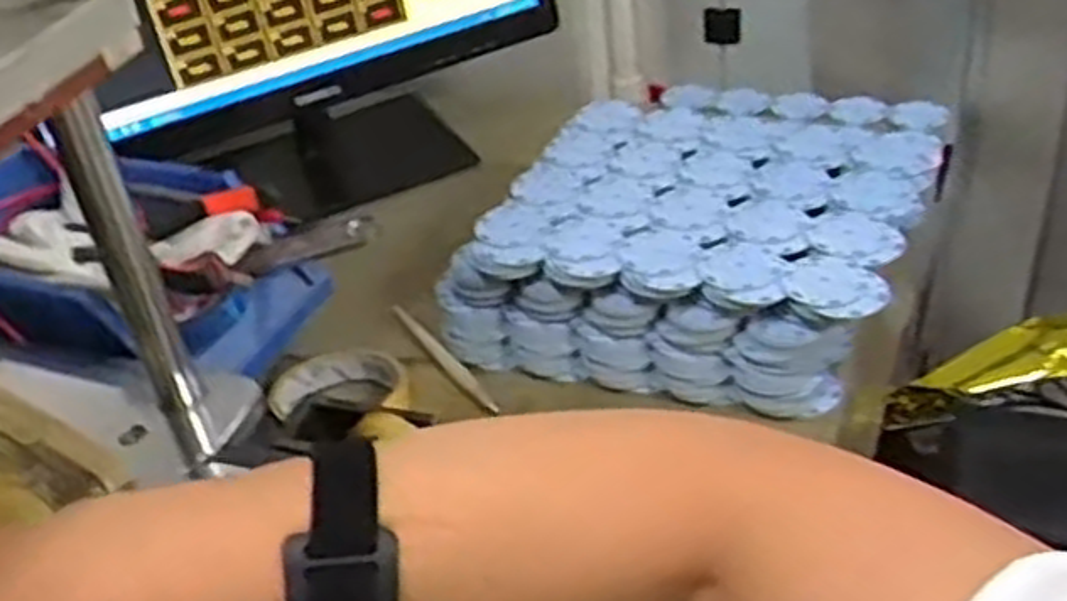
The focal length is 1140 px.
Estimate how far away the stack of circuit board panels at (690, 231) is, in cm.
75.6
